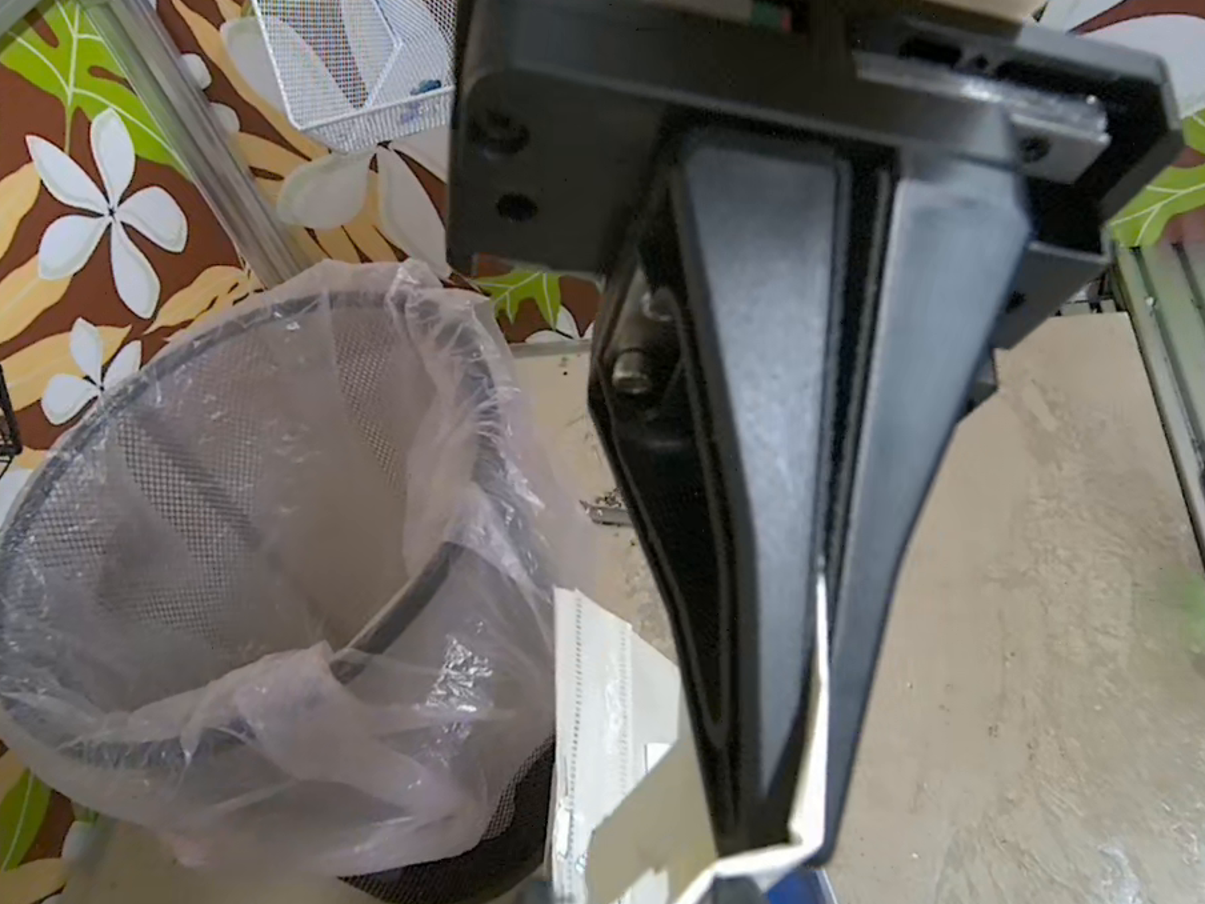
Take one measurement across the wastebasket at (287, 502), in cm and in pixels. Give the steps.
Real size ≈ 26.3 cm
Opposite edges: (240, 868), (318, 268)
Size in the image = √((318 - 240)² + (868 - 268)²) = 605 px
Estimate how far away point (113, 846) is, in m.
0.602
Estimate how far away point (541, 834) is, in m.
0.522
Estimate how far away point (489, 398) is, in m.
0.387
